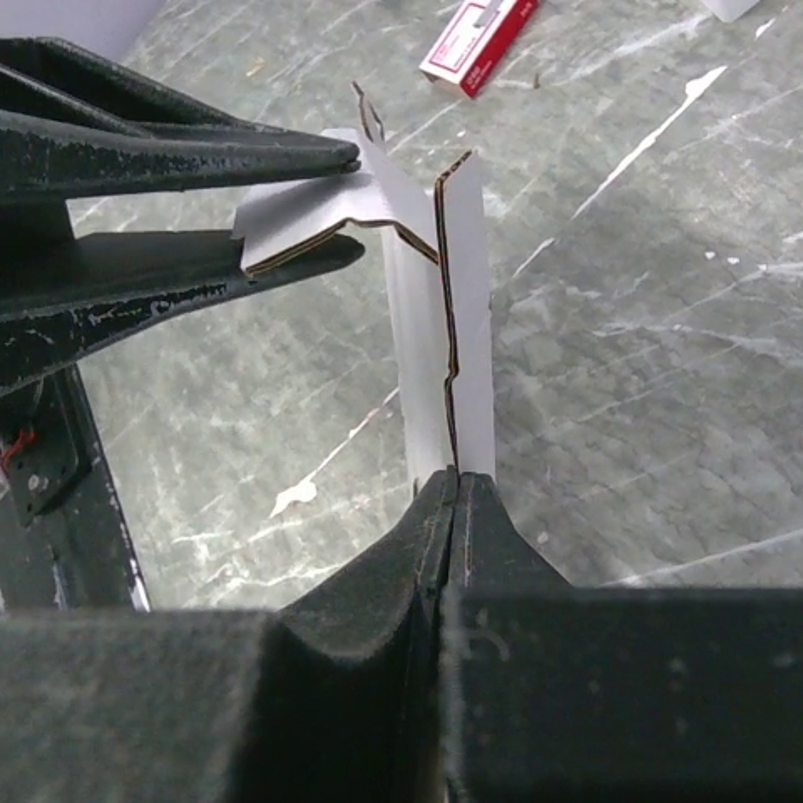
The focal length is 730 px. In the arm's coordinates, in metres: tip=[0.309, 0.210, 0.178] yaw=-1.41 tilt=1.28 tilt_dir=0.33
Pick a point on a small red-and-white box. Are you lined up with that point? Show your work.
Small red-and-white box: pixel (460, 59)
Going straight down, the gripper lands at: (683, 577)
Gap right in the picture ~ -0.094 m
Gap up in the picture ~ 0.292 m
Picture right, in the arm's axes = (cos(yaw), sin(yaw)) = (cos(-1.41), sin(-1.41)) = (0.160, -0.987)
Picture up, in the arm's axes = (-sin(yaw), cos(yaw)) = (0.987, 0.160)
Move = gap right * picture right + gap up * picture up = -0.094 * (0.160, -0.987) + 0.292 * (0.987, 0.160) = (0.273, 0.139) m
New position = tip + move = (0.309, 0.210) + (0.273, 0.139) = (0.582, 0.349) m
Length of the move = sqrt(0.273**2 + 0.139**2) = 0.306 m
Lined up (within 0.02 m)? 0.306 >= 0.02, so no
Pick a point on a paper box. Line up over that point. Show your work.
Paper box: pixel (293, 213)
Going straight down, the gripper lands at: (683, 577)
Gap right in the picture ~ -0.026 m
Gap up in the picture ~ 0.057 m
Picture right, in the arm's axes = (cos(yaw), sin(yaw)) = (cos(-1.41), sin(-1.41)) = (0.160, -0.987)
Picture up, in the arm's axes = (-sin(yaw), cos(yaw)) = (0.987, 0.160)
Move = gap right * picture right + gap up * picture up = -0.026 * (0.160, -0.987) + 0.057 * (0.987, 0.160) = (0.052, 0.035) m
New position = tip + move = (0.309, 0.210) + (0.052, 0.035) = (0.361, 0.245) m
Length of the move = sqrt(0.052**2 + 0.035**2) = 0.063 m
Lined up before the move (within 0.02 m)? 0.063 >= 0.02, so no
